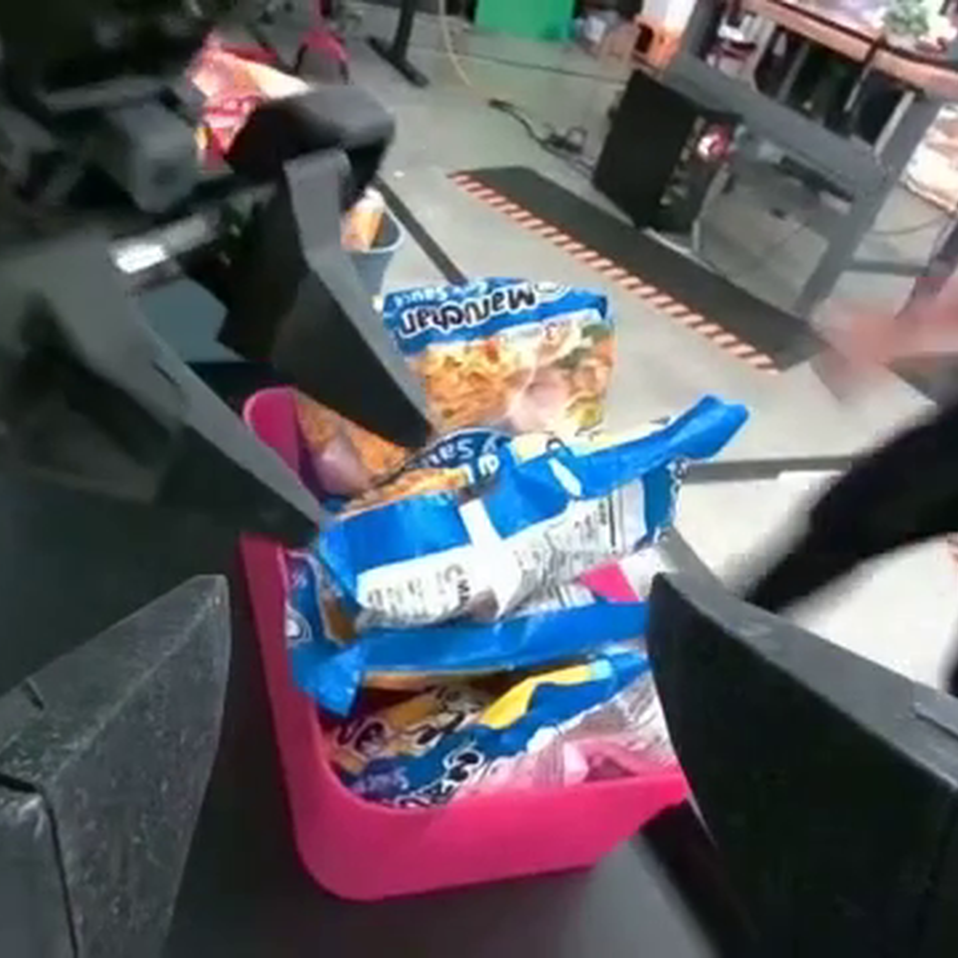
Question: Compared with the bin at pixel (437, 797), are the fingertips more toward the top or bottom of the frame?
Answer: The fingertips are closer to the top edge than the bin at pixel (437, 797).

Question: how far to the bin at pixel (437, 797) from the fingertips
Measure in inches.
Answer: The bin at pixel (437, 797) is 5.4 in away.

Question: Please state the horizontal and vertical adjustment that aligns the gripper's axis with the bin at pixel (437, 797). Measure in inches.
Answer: You'd move 0.2 in right and 4.1 in down.

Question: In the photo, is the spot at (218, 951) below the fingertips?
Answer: Yes.

